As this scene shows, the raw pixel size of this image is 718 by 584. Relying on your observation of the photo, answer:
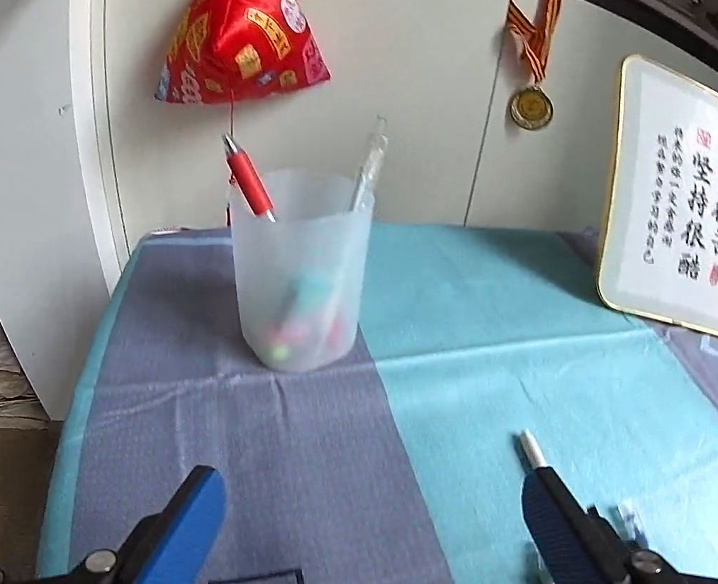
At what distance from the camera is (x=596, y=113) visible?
57.9 cm

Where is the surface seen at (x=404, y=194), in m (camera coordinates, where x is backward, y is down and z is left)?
(-0.628, -0.144, -0.065)

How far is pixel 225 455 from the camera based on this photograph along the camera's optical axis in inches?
7.54

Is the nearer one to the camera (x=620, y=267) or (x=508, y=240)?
(x=620, y=267)

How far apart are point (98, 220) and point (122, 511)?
485 mm

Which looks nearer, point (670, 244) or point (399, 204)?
point (670, 244)

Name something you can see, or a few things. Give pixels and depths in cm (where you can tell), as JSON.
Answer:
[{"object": "cloth-covered table", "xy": [449, 319], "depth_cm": 29.7}, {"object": "clear pen", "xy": [371, 163]}, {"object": "medal", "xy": [531, 106], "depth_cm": 55.2}, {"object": "red hanging ornament", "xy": [243, 35], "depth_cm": 33.6}, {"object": "translucent cup", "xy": [300, 277], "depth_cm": 21.4}, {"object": "red pen", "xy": [251, 181], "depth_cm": 22.3}]

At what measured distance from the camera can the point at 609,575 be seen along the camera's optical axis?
57 millimetres

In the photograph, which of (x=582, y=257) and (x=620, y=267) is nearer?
(x=620, y=267)

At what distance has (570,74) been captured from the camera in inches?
21.29

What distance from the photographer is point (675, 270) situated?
31.9 centimetres

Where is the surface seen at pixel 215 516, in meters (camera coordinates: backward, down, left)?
(-0.100, 0.058, 0.039)

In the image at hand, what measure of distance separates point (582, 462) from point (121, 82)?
623mm

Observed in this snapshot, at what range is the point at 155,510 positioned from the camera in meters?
0.161

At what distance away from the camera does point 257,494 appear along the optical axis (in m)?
0.176

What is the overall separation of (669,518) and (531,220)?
57.9cm

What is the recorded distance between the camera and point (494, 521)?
173 mm

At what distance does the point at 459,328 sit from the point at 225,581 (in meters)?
0.215
